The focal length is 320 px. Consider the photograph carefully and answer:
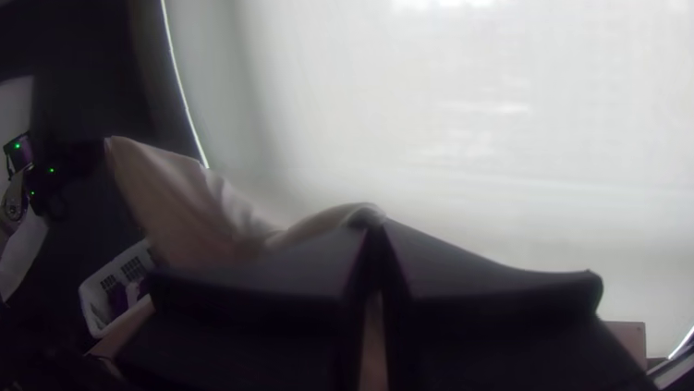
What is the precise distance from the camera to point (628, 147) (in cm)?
39.9

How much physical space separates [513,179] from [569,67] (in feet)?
0.826

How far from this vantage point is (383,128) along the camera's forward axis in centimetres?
69.0

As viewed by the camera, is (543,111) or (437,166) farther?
(437,166)

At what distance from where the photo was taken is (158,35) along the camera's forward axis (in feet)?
3.648

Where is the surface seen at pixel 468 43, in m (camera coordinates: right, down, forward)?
(0.214, -0.265, 0.487)

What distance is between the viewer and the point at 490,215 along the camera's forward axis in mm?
646

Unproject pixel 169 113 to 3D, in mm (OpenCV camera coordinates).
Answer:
(-882, -364, 1350)

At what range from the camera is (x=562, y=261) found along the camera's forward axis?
59.3 cm

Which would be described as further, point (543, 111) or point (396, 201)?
point (396, 201)

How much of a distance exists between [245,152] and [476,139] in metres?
0.782

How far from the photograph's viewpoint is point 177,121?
4.350 feet

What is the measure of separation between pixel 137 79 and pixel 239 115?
1043 millimetres

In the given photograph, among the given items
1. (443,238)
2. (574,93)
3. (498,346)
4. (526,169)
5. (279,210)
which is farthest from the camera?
(279,210)

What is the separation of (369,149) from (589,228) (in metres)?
0.536

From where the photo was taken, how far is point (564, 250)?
0.579 meters

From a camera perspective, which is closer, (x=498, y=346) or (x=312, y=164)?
(x=498, y=346)

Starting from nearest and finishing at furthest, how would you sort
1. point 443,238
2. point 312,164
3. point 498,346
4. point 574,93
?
1. point 498,346
2. point 574,93
3. point 443,238
4. point 312,164

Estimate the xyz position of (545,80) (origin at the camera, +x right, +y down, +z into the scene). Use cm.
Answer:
(34.0, -18.7, 44.1)

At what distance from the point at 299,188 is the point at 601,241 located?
831mm

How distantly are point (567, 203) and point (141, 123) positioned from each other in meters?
1.971

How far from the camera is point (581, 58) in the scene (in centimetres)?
38.2

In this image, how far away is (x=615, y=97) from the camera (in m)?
0.376
